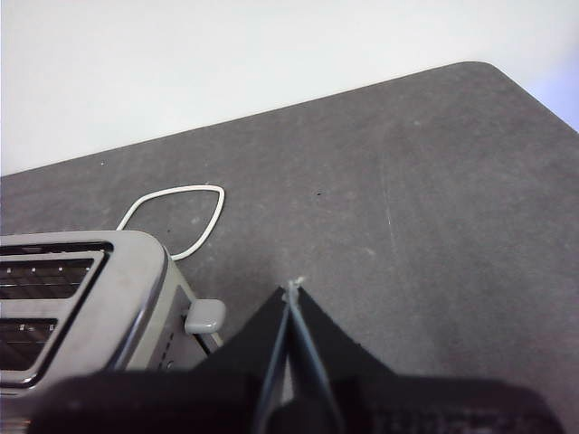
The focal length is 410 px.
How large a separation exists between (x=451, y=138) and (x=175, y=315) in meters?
0.504

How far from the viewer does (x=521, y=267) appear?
0.446 m

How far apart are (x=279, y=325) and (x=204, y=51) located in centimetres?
71.8

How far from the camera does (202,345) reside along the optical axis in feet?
1.108

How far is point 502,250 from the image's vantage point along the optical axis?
465 millimetres

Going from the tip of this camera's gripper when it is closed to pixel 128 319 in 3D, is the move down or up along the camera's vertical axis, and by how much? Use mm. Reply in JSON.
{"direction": "down", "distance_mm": 41}

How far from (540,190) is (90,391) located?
578 mm

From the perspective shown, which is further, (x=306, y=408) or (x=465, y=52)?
(x=465, y=52)

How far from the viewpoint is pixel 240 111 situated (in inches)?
31.87

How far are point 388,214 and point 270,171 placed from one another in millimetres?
217

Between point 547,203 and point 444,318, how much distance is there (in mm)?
214

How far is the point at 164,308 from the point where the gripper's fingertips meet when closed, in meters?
0.184

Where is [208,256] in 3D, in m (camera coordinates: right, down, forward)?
(-0.119, 0.055, 0.550)

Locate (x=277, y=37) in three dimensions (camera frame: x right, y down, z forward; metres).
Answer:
(-0.034, -0.317, 0.726)

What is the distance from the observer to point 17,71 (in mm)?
702

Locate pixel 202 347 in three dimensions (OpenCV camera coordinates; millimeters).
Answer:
(-78, 109, 337)

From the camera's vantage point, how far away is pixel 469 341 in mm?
398

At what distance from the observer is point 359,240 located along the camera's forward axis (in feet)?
1.697

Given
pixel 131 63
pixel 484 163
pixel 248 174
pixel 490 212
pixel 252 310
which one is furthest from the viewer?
pixel 131 63

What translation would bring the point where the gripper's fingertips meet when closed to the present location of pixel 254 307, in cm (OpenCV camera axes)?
(-4.9, 8.2, 34.1)

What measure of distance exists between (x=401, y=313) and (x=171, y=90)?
0.583m

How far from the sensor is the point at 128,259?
0.301m

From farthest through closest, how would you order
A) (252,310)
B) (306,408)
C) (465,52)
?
(465,52) > (252,310) > (306,408)

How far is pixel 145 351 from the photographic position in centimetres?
26.5

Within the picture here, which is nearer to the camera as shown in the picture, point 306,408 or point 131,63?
point 306,408

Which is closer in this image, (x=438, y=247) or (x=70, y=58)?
(x=438, y=247)

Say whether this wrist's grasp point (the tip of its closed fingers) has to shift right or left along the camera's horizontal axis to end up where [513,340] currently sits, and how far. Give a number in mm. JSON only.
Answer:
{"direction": "right", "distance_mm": 206}
